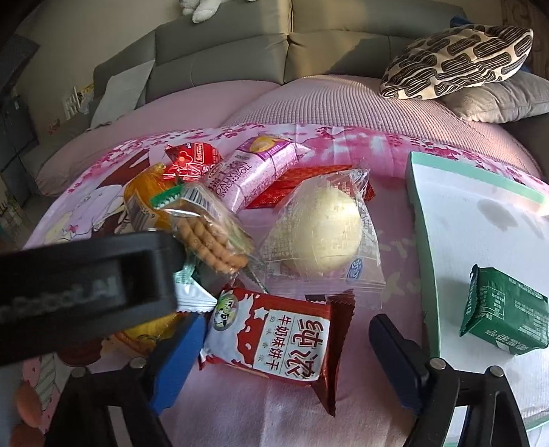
Camera distance of point (332,105)?
1: 60 centimetres 2: 39 centimetres 3: 25 centimetres
=> 2
From the camera, how far is point (294,338)?
1: 5 centimetres 2: 10 centimetres
=> 2
Estimate the real-world distance between point (461,210) and point (294,338).
1: 11 centimetres 2: 19 centimetres
=> 2
does point (461,210) sit further than 30 centimetres away from the lens
1: No 2: Yes
=> 1
Please report the distance between the lens and point (150,361).
1: 3 centimetres 2: 6 centimetres
=> 2
what is distance of point (355,99) to the camera
1: 59 centimetres 2: 89 centimetres 3: 26 centimetres 4: 39 centimetres
=> 4
